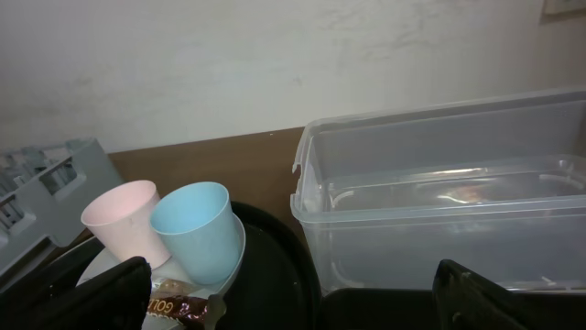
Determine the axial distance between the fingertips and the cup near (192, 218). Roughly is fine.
approximately 0.19 meters

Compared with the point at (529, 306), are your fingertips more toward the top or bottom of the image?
top

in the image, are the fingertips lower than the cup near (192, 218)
yes

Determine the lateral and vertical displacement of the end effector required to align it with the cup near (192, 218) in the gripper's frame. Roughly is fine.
left: 0.11 meters, down: 0.11 meters

